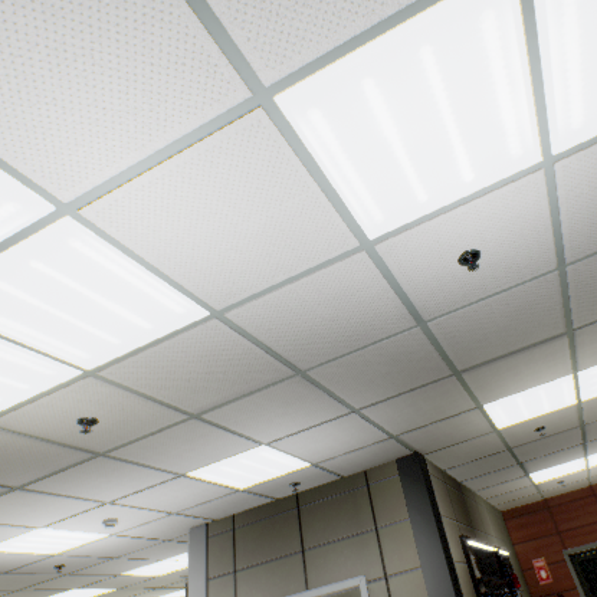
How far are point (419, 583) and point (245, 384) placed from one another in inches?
128

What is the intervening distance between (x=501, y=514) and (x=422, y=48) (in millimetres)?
10887

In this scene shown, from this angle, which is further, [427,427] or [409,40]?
[427,427]

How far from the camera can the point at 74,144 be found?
6.14 feet

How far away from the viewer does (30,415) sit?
353 centimetres

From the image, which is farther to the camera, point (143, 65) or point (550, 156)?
point (550, 156)

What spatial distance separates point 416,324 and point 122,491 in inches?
147

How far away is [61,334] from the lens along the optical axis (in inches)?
111

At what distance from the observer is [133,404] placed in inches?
142

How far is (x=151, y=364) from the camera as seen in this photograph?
3.19 m

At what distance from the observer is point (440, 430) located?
5.06 m

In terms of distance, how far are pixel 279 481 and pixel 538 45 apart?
5.21 metres

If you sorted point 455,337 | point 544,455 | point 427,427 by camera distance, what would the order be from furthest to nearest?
point 544,455
point 427,427
point 455,337

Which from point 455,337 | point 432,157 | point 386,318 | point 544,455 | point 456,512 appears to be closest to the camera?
point 432,157

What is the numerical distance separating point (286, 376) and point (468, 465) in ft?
13.9

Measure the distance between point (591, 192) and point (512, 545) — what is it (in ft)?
32.4

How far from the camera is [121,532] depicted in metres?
6.39

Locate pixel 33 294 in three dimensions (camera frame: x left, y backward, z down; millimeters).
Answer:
(1312, -2523, -26)

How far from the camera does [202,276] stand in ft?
8.36

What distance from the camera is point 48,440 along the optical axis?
3933 mm

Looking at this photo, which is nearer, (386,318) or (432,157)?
(432,157)

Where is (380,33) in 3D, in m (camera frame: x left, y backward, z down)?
(-0.30, -1.62, -0.95)

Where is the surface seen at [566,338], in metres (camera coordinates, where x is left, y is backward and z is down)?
(-2.29, -3.67, 0.34)
